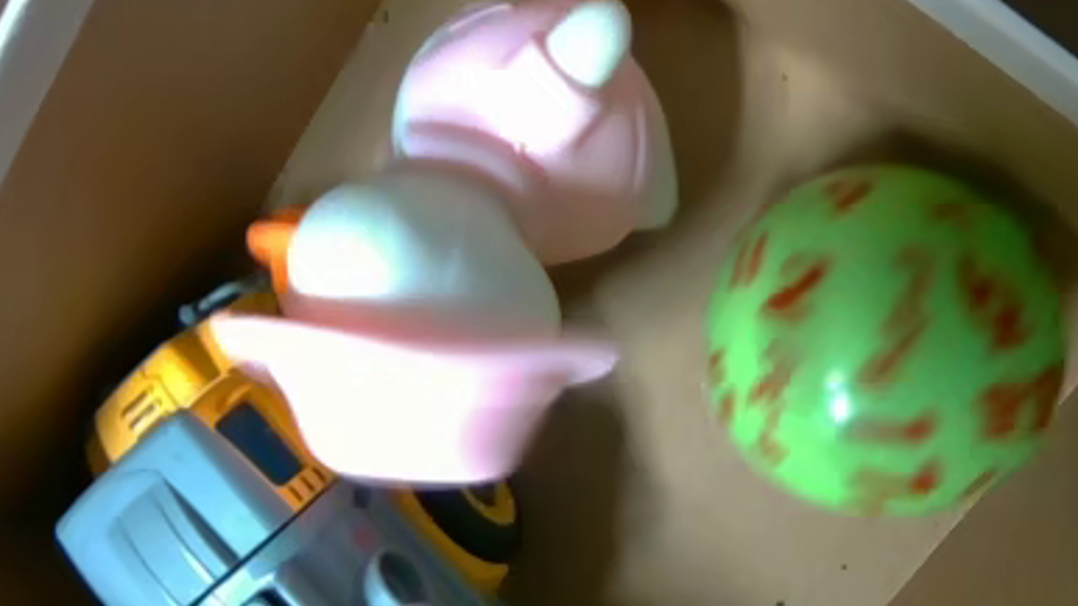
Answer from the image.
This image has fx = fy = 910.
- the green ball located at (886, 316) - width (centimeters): 7
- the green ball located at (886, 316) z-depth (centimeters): 16
